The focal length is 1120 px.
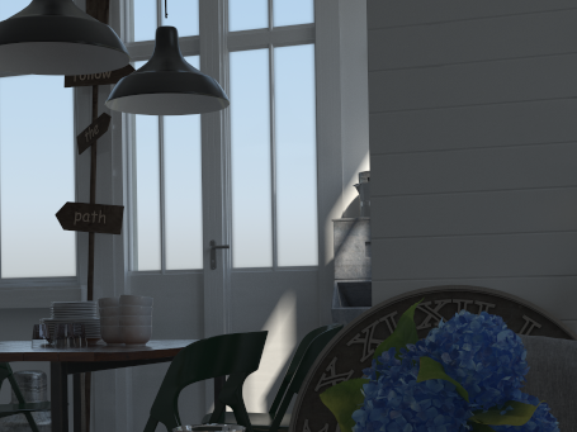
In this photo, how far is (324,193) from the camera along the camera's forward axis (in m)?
6.50

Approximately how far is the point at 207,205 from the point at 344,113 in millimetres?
980

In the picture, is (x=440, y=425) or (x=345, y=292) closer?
(x=440, y=425)

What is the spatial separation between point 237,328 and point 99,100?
5.47 ft

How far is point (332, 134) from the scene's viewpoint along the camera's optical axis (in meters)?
6.51

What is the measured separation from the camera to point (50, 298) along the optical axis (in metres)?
6.83

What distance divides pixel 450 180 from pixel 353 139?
2.59 m

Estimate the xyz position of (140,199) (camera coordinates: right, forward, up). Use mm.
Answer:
(-918, 6943, 101)

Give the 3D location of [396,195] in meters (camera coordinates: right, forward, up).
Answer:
(0.38, 3.98, 0.07)

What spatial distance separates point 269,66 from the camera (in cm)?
673

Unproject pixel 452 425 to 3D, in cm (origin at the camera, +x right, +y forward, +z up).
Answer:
(16, 112, -21)

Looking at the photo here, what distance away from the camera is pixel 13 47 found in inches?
194

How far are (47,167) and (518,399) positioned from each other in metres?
6.25

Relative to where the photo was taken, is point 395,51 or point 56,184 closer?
point 395,51

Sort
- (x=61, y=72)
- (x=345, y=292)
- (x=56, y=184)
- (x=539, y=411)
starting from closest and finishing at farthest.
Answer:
(x=539, y=411)
(x=61, y=72)
(x=345, y=292)
(x=56, y=184)

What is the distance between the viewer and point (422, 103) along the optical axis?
13.0 feet

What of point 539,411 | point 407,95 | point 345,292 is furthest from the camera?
point 345,292

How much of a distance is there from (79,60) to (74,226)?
1.89 m

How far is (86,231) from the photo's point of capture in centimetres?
673

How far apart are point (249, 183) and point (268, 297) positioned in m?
0.69

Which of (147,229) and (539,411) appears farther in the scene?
(147,229)

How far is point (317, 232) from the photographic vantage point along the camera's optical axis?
6.57m

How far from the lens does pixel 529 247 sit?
3823 millimetres
